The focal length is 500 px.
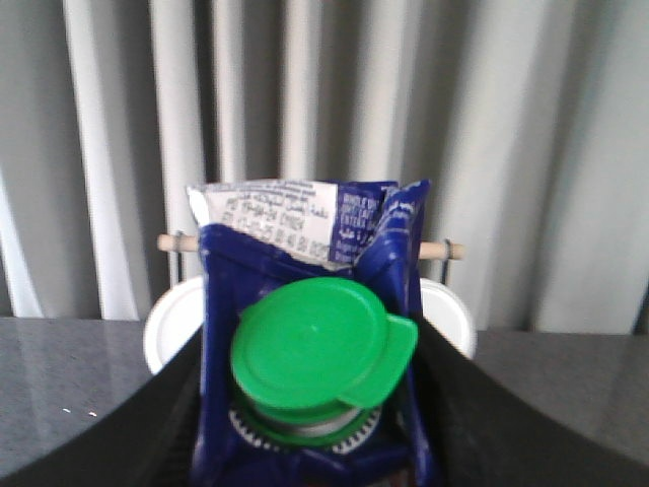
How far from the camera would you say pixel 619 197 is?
0.55 meters

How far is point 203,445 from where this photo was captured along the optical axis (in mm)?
86

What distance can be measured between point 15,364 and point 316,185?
577mm

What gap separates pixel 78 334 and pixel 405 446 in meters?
0.61

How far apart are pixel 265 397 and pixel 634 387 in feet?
1.86

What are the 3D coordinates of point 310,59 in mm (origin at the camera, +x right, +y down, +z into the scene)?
(-14, -156, 481)

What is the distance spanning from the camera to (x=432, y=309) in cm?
37.1

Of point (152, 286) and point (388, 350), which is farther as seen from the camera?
point (152, 286)

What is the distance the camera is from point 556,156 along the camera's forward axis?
1.768 feet

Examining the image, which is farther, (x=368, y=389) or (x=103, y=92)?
(x=103, y=92)

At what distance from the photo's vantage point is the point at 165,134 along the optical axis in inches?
20.28

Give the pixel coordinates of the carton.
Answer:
[304, 254]

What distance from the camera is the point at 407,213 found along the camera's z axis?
0.11 metres

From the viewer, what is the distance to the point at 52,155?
551 millimetres

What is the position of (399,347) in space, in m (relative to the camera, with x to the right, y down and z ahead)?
(0.013, 0.023, 0.089)

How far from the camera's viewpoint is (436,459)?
0.295ft

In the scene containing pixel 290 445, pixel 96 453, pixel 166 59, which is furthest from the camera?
pixel 166 59

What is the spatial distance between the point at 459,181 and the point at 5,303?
22.56 inches
